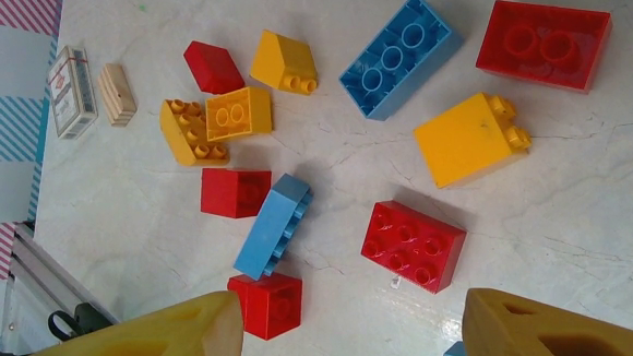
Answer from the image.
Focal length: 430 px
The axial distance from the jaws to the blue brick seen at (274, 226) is 15.0 centimetres.
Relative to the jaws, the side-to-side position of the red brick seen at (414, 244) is 3.4 centimetres right.
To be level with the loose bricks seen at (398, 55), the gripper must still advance 16.8 centimetres.
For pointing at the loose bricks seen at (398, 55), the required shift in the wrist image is up.
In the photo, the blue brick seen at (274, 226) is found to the left of the gripper.
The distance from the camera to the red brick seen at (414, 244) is 22.3 centimetres.
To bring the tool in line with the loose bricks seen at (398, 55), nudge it right.
